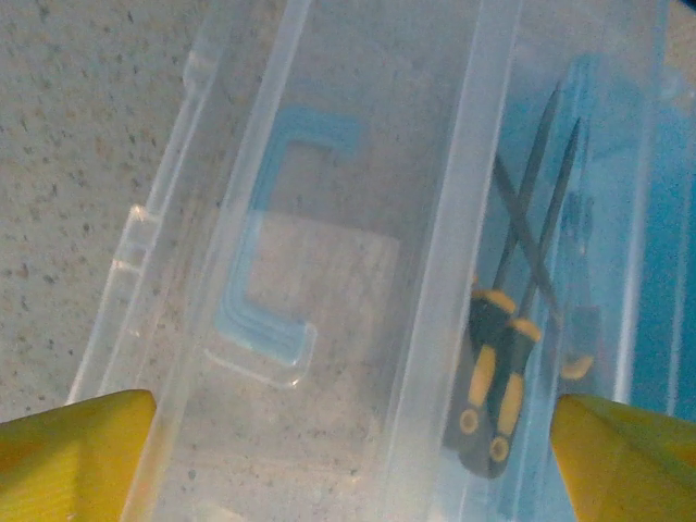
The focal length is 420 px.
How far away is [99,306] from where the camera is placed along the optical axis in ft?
0.60

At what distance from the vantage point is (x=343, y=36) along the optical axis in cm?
24.4

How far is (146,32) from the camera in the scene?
0.20 meters

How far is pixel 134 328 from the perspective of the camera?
0.612 feet

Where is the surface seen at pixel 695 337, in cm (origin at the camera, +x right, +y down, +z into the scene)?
(21.7, 4.8, 26.1)

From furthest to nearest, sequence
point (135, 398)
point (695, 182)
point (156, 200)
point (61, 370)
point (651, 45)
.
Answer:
1. point (651, 45)
2. point (695, 182)
3. point (156, 200)
4. point (61, 370)
5. point (135, 398)

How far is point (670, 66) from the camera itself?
1.270ft

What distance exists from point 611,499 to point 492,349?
90 millimetres

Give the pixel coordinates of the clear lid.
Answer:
[327, 218]

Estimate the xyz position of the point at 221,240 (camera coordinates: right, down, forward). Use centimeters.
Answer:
(-6.1, -0.9, 20.6)

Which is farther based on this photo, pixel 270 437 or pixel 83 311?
pixel 270 437

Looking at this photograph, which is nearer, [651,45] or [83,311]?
[83,311]

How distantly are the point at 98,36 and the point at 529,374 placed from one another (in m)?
0.24

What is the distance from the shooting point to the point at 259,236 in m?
0.21

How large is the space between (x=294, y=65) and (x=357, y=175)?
0.07 meters

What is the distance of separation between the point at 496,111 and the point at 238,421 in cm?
17.3

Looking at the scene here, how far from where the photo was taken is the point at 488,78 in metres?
0.14

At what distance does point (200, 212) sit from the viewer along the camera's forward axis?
0.20m
